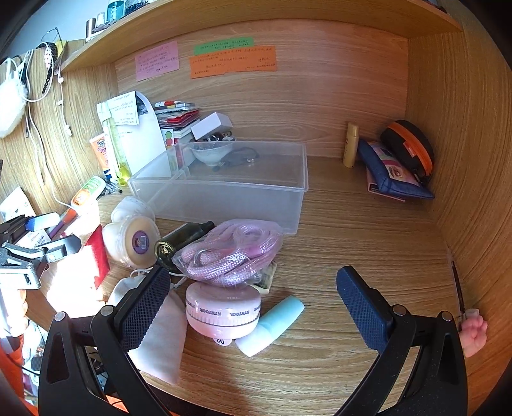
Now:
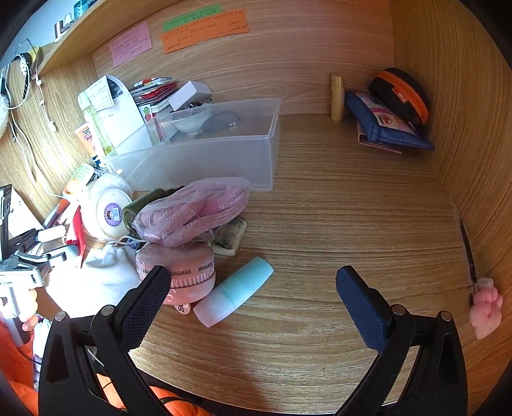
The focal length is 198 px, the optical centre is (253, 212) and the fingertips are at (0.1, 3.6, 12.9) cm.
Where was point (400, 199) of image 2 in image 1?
[404, 245]
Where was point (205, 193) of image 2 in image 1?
[245, 237]
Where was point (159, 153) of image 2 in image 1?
[186, 186]
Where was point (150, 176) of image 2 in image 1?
[172, 205]
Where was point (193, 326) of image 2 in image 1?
[233, 356]
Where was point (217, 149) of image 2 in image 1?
[252, 193]
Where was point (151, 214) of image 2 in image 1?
[198, 254]
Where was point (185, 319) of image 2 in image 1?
[224, 350]
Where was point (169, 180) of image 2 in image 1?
[193, 212]
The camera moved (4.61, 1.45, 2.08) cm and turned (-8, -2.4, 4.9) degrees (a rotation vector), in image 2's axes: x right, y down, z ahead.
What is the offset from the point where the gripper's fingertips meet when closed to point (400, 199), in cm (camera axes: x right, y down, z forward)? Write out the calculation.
In image 1: (404, 245)
Lens distortion: too large to triangulate
Estimated depth ≈ 19.4 cm
Right of the camera ≈ 18.2 cm
Down from the camera ≈ -1.7 cm
From the fingertips = (right, down, depth) − fingertips = (18.2, -1.7, 19.4) − (0.1, 3.6, 12.9) = (18.1, -5.3, 6.5) cm
Between the fingers? no
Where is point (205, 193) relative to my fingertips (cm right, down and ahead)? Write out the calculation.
In image 1: (245, 237)
Lens distortion: small
With the camera's turn undone = (245, 237) rotated by (8, 2.4, -4.9) degrees = (254, 209)
Shift in x = 254 − 205 = 49 px
Pixels from centre = 254 − 253 = 1 px
Depth = (focal length × move right − pixels from centre × move ahead) / shift = (198 × 4.61 − 1 × 2.08) / 49 = (912.78 − 2.08) / 49 = 910.7 / 49 = 18.6 cm
Right of the camera = (x − centre x) × depth / focal length = (205 − 253) × 18.6 / 198 = -4.5 cm
Down from the camera = (y − centre y) × depth / focal length = (193 − 212) × 18.6 / 198 = -1.8 cm
From the fingertips = (right, down, depth) − fingertips = (-4.5, -1.8, 18.6) − (0.1, 3.6, 12.9) = (-4.6, -5.4, 5.7) cm
Between the fingers? no
